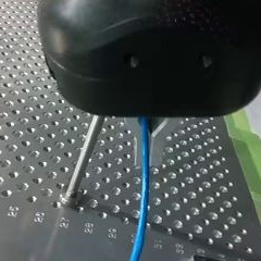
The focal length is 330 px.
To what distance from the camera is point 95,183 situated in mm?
301

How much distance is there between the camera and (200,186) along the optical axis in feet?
1.14

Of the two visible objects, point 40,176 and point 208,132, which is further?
point 208,132

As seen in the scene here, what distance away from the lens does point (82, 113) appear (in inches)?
14.63

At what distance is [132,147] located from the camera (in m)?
0.36

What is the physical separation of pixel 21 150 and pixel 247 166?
0.867 ft

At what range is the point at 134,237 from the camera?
27.1 cm

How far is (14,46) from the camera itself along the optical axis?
0.42 m

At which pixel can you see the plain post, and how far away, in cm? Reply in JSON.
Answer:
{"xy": [84, 158], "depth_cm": 24.5}

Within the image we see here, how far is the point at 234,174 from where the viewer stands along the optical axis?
383 millimetres

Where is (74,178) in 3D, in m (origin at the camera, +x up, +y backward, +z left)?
(-0.038, -0.259, 0.044)

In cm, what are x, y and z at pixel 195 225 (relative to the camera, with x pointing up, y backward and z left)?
(-8.8, -30.5, -6.0)

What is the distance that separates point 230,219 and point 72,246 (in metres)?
0.17

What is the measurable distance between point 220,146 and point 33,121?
229 millimetres

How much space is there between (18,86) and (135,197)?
18.0 centimetres

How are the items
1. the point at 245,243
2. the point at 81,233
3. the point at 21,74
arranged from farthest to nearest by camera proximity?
the point at 21,74 > the point at 245,243 > the point at 81,233

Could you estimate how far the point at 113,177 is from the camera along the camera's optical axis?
1.028 feet

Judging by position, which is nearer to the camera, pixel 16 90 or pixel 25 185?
pixel 25 185
